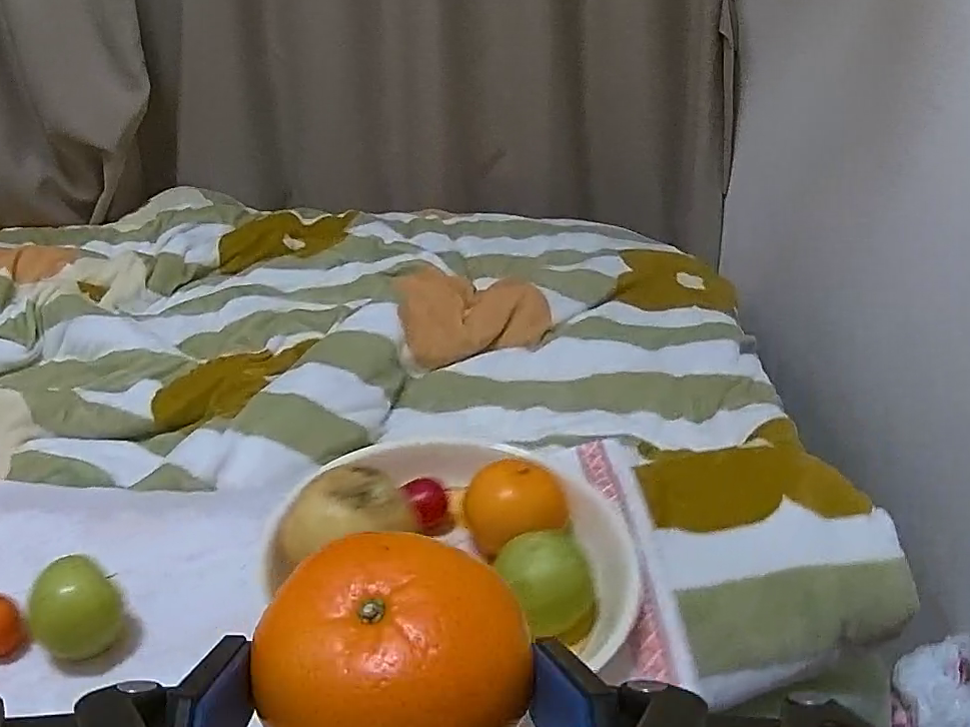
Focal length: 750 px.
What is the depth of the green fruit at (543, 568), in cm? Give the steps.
Physical size ~ 5.3 cm
Edges: (524, 534), (575, 625)
Size in pixels = sqrt((575 - 524)**2 + (625 - 534)**2) = 104 px
Distance from the camera = focal length * physical size / size in pixels = 750 * 5.3 / 104 = 38.2 cm
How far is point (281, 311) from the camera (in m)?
1.040
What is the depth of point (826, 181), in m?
0.893
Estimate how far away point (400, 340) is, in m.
0.910
